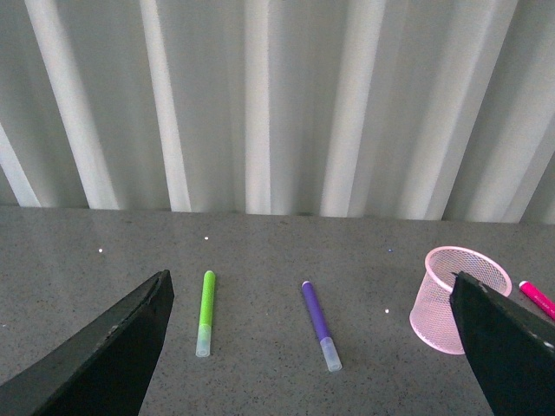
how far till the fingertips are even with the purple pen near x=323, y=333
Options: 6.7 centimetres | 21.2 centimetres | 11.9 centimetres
21.2 centimetres

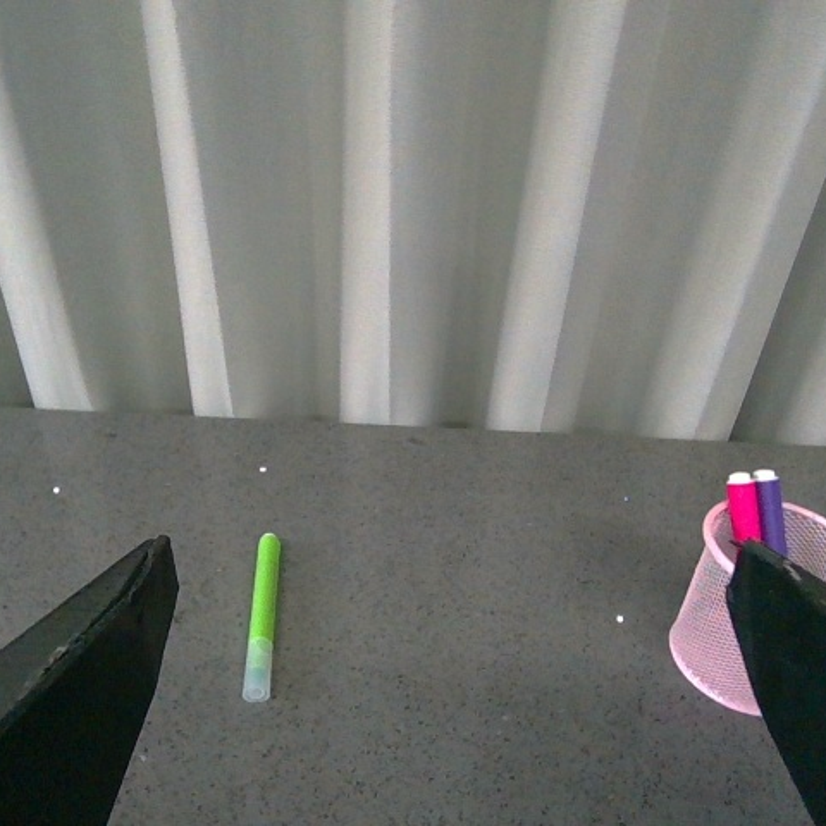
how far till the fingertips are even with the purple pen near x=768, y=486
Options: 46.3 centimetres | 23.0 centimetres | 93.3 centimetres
23.0 centimetres

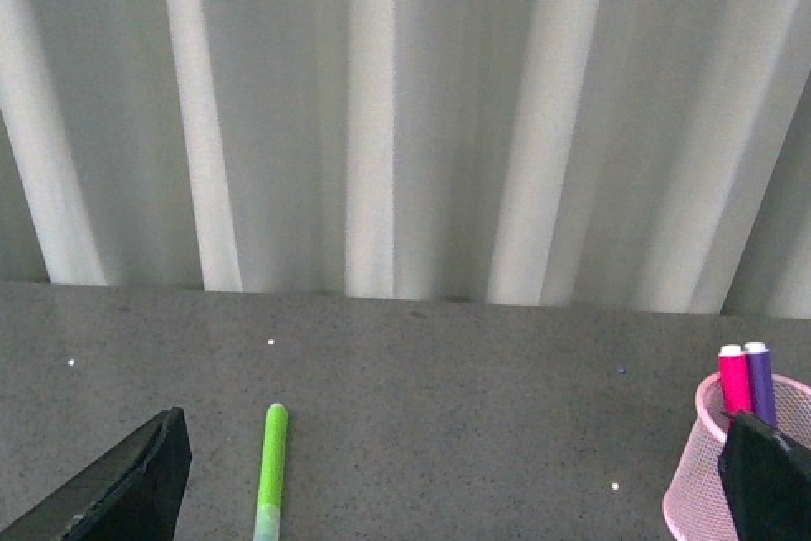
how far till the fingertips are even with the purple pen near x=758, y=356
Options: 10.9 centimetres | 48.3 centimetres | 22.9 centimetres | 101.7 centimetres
22.9 centimetres

